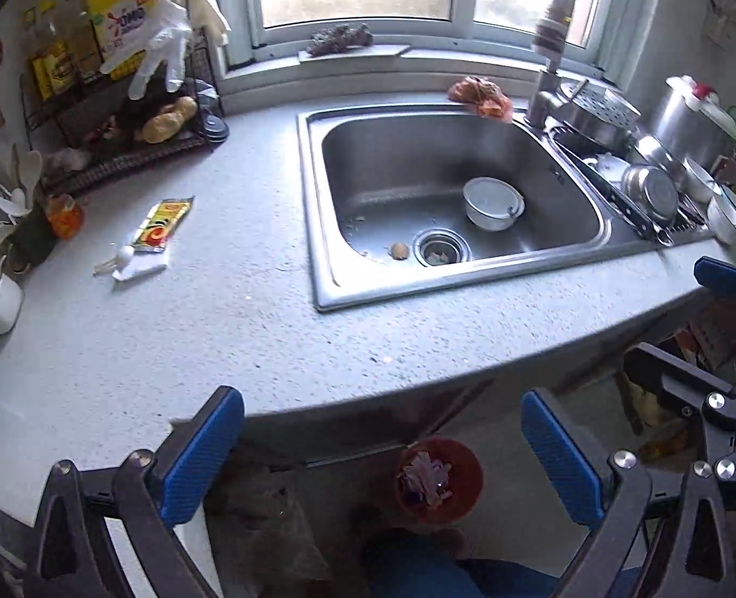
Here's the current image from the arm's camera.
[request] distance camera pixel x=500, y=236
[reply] 59 centimetres
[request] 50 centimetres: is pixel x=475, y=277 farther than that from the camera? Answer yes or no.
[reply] no
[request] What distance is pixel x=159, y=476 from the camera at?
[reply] 6 centimetres
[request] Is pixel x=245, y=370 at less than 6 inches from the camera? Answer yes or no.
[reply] no
